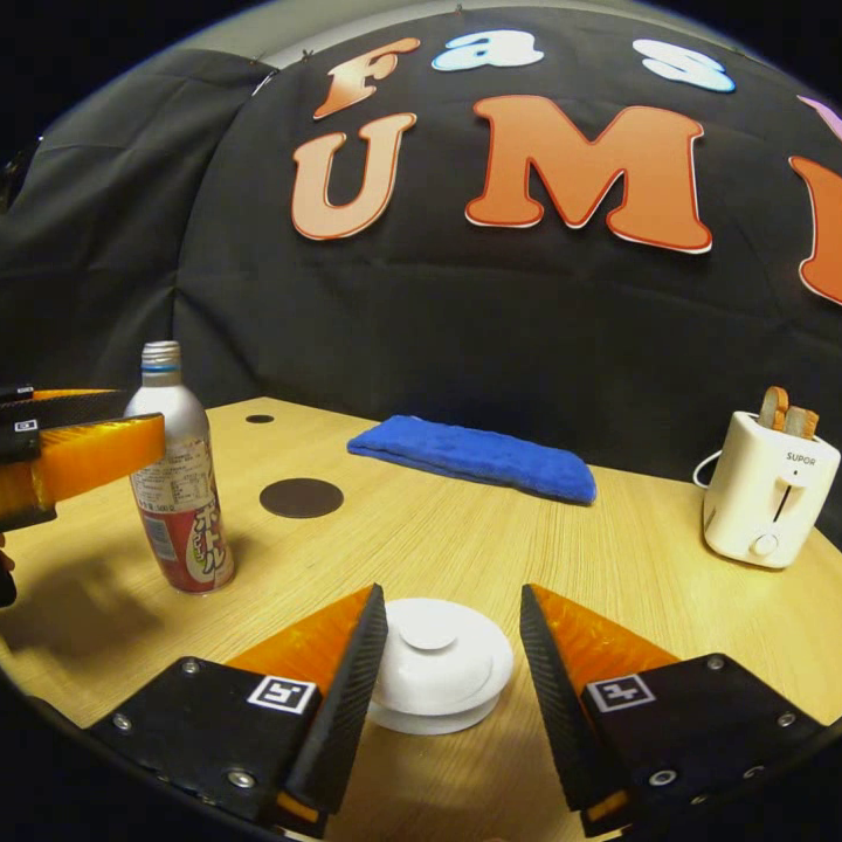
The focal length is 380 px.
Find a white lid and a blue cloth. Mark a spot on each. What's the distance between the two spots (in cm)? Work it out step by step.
White lid: pixel (448, 653), depth ≈ 13.1 cm
Blue cloth: pixel (453, 451), depth ≈ 55.6 cm
Difference in the image plane ≈ 6.8 cm
Depth difference = 55.6 − 13.1 = 42.5 cm
Total distance = √(difference in the image plane² + depth difference²) = √(6.8² + 42.5²) = 43.0 cm
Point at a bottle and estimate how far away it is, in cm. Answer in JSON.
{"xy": [178, 481], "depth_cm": 19.6}
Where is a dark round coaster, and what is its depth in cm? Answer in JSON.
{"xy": [297, 498], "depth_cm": 41.1}
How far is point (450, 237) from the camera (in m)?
0.549
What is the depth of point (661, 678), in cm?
6.3
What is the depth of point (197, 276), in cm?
82.5
